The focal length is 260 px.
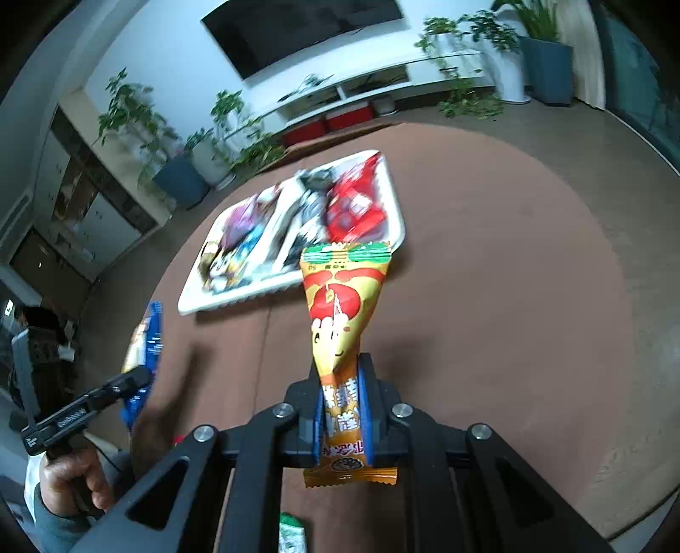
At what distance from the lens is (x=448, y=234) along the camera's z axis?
0.225 metres

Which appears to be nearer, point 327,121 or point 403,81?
point 403,81

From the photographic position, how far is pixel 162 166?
6.215ft

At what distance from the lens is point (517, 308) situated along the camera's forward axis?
6.36 inches

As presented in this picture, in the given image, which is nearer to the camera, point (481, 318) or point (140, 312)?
point (481, 318)

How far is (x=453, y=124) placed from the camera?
4.082 ft

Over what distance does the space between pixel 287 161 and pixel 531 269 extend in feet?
1.592

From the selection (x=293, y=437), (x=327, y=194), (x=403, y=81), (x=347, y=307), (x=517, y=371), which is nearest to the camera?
(x=293, y=437)

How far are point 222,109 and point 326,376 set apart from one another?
229.0 centimetres

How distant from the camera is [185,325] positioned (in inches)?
12.67

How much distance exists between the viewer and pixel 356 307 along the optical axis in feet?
0.330

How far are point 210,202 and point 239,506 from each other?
250.2 centimetres

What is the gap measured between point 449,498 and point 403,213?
261 millimetres

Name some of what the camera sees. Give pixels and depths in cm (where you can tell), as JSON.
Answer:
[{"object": "orange snack packet", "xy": [340, 323], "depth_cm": 9.9}, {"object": "blue packet", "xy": [148, 340], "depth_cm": 17.3}, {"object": "green packet", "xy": [291, 534]}]

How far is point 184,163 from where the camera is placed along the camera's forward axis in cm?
183.0

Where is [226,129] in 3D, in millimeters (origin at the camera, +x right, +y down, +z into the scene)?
(-964, -1391, 1718)

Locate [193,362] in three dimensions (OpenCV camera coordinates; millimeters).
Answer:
(-180, 83, 274)

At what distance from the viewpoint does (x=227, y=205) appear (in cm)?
49.4
